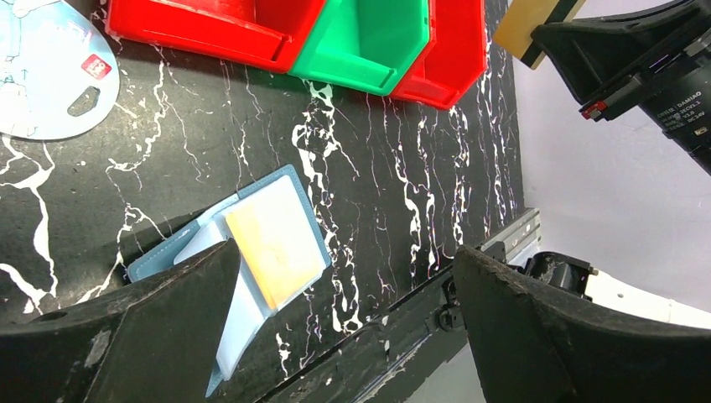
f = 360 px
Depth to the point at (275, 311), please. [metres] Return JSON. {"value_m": 0.291}
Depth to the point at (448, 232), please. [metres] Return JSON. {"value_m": 0.511}
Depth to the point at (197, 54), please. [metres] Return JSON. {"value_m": 0.257}
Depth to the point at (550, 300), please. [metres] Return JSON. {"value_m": 0.086}
